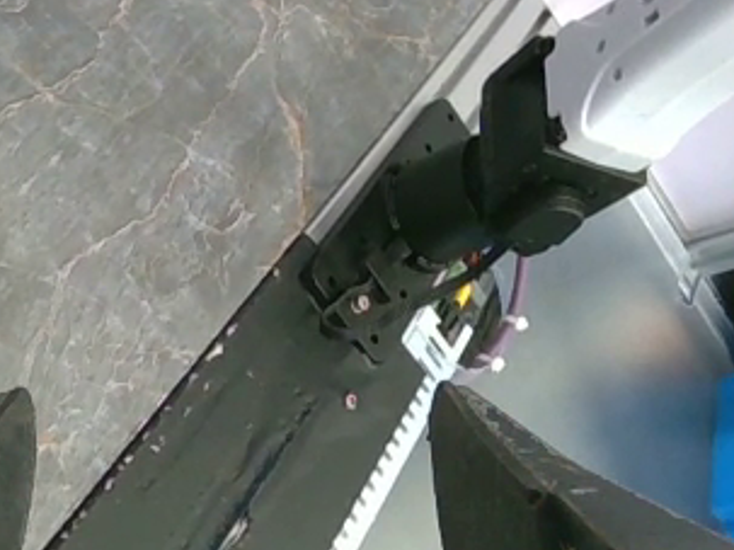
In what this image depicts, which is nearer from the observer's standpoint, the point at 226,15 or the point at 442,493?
the point at 442,493

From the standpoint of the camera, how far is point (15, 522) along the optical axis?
0.131 metres

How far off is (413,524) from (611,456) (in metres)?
0.218

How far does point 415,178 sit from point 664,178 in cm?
37.0

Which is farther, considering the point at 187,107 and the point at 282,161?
the point at 282,161

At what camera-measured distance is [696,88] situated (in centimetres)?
42.0

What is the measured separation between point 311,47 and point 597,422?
0.325 meters

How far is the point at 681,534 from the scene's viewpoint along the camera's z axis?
0.092 meters

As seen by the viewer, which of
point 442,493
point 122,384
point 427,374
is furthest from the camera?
point 427,374

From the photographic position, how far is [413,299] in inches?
21.67

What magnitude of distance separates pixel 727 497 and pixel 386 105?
40.8cm

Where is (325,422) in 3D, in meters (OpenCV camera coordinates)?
(-0.022, 0.076, 0.488)

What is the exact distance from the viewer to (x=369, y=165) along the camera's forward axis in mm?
574

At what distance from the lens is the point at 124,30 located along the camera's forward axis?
0.460 metres

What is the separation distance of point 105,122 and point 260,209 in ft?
0.320

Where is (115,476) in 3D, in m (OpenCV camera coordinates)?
(-0.107, 0.085, 0.391)

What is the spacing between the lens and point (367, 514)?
49.2 cm

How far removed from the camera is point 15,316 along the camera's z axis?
1.234ft

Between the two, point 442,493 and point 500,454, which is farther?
point 442,493

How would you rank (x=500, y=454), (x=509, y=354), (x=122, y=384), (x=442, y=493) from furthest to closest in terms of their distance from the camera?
(x=509, y=354)
(x=122, y=384)
(x=442, y=493)
(x=500, y=454)

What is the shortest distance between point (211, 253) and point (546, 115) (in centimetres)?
17.2

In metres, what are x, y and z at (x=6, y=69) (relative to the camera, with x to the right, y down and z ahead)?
(-0.159, -0.091, 0.404)

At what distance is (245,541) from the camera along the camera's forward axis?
43.1cm
